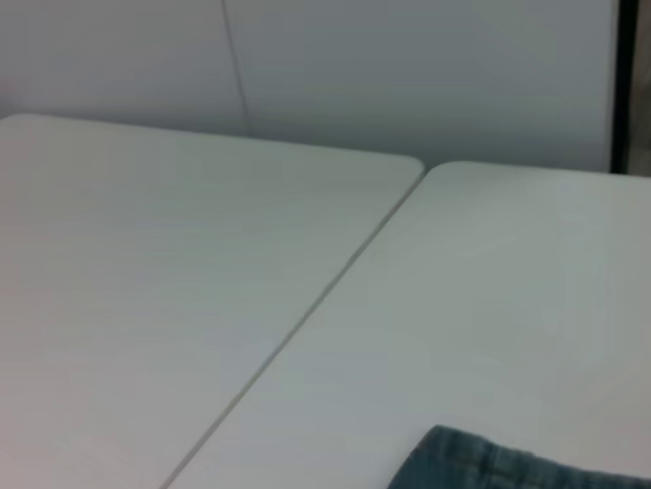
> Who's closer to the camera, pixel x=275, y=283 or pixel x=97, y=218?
pixel x=275, y=283
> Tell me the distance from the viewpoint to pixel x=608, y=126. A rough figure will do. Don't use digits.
seventy-six centimetres
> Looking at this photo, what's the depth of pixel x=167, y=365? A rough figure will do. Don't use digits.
fifty-nine centimetres
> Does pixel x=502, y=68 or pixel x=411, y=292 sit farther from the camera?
pixel x=502, y=68
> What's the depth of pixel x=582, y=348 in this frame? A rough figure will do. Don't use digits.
fifty-four centimetres
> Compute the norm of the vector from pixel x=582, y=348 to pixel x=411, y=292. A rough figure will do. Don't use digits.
thirteen centimetres
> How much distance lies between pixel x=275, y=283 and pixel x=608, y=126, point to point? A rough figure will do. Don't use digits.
thirty-five centimetres
